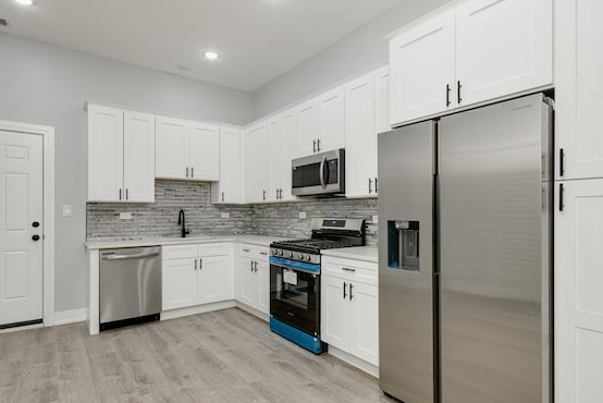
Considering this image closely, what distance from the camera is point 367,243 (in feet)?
11.5

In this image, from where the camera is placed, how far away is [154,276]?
3.89 m

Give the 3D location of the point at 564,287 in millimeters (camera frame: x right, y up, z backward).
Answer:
(1253, -410, -1695)

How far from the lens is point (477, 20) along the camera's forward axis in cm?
204

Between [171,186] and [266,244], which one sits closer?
[266,244]

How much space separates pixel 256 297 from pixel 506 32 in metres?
3.37

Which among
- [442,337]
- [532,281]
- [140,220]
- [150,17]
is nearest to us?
[532,281]

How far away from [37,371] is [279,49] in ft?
13.1

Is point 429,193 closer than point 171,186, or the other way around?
point 429,193

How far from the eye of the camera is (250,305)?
4.15 m

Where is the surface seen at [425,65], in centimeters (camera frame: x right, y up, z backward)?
(80, 88, -231)

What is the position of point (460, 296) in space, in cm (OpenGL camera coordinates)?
(90, -54, -199)

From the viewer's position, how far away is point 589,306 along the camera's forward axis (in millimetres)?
1624

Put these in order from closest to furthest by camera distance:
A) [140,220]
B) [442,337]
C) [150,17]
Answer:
[442,337]
[150,17]
[140,220]

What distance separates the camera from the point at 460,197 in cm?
201

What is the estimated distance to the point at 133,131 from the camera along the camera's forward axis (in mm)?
4099

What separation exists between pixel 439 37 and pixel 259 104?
3635mm

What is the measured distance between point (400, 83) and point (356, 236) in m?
1.61

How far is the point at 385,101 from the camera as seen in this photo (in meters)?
2.92

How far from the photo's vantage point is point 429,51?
2291 millimetres

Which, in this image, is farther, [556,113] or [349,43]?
[349,43]

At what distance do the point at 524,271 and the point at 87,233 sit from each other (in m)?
4.36

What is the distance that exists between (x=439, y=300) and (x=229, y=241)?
9.82 feet
